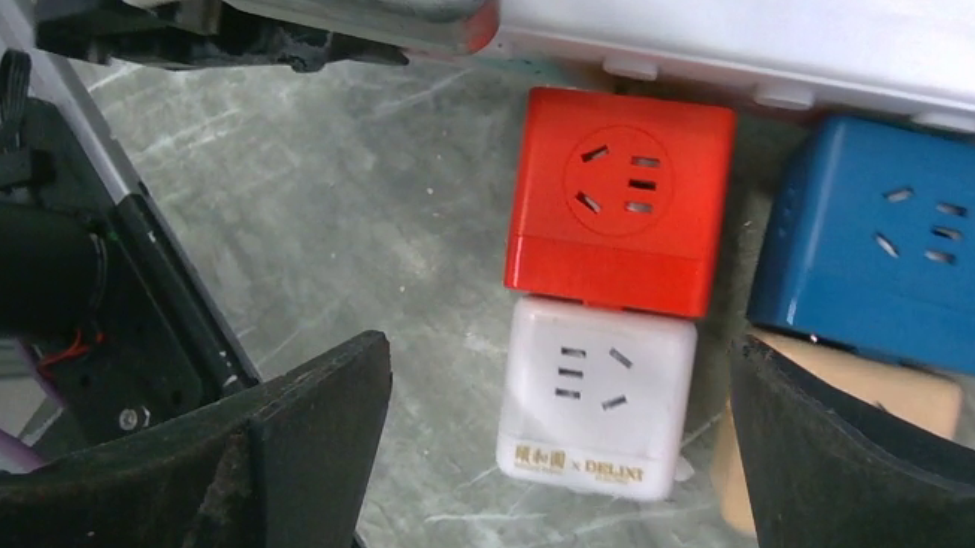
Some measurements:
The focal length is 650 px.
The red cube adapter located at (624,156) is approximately 5.9 cm in width.
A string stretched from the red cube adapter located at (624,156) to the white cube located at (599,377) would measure 6.7 cm.
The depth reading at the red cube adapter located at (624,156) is 18.5 cm.
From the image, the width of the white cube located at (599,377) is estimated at 5.5 cm.
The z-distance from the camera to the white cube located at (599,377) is 19.7 cm.
